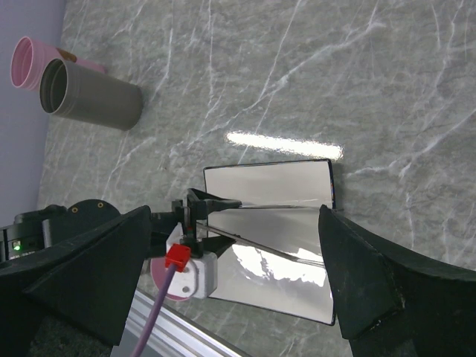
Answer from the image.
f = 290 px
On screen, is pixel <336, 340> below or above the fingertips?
Below.
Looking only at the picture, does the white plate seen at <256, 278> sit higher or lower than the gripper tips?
Lower.
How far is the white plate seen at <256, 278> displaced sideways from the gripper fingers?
0.025 m right.
